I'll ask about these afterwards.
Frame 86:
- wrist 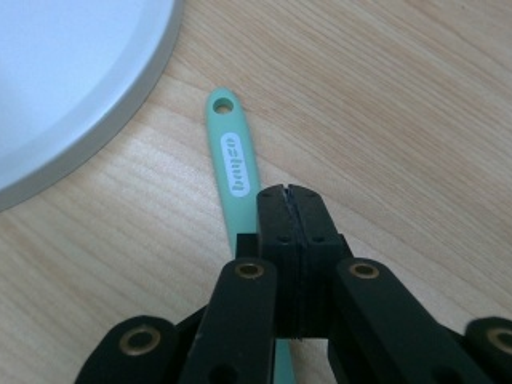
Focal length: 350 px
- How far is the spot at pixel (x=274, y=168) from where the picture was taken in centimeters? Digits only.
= 12.9
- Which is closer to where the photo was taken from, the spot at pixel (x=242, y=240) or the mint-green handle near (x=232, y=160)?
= spot at pixel (x=242, y=240)
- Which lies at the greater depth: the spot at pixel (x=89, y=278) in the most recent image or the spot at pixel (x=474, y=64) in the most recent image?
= spot at pixel (x=474, y=64) in the most recent image
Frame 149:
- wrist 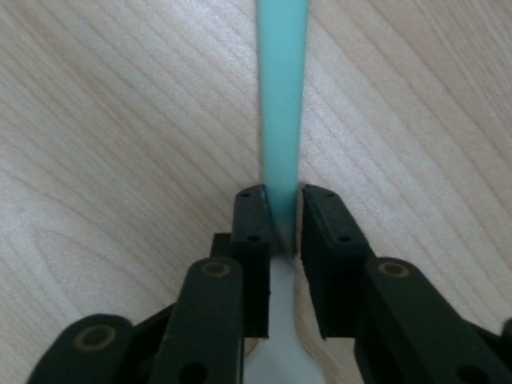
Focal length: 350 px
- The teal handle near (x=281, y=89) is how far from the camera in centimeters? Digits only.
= 8.3
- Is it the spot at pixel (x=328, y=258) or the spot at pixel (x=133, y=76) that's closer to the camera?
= spot at pixel (x=328, y=258)
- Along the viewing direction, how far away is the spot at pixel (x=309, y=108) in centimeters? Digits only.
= 10.5
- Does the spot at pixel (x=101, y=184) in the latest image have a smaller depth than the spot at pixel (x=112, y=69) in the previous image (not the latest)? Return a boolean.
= True
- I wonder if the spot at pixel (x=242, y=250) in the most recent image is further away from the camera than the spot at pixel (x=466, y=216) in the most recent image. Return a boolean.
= False
